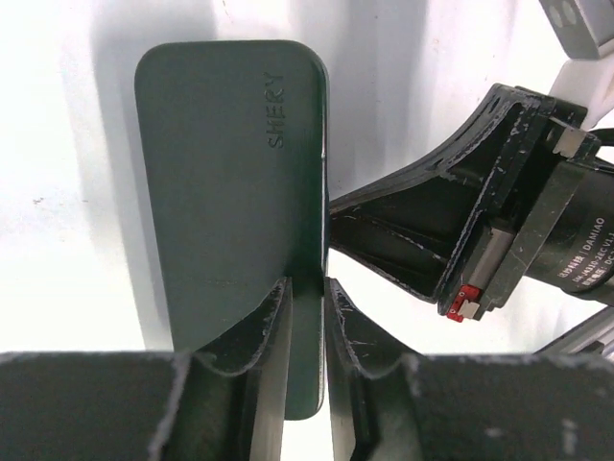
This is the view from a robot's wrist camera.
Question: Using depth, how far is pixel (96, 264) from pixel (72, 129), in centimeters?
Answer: roughly 5.7 centimeters

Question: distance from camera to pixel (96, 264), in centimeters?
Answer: roughly 16.3 centimeters

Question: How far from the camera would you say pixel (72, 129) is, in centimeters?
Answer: roughly 14.3 centimeters

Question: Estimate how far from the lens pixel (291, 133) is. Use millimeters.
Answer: roughly 130 millimeters

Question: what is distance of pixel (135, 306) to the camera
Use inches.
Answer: roughly 7.0 inches

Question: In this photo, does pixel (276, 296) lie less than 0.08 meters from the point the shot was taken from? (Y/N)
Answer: N

